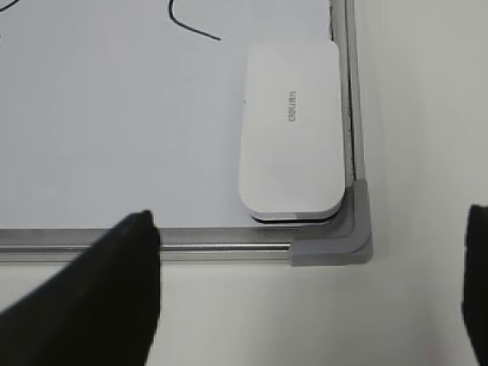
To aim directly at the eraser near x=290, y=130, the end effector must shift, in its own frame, down.
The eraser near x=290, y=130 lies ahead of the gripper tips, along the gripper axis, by 8.4 inches.
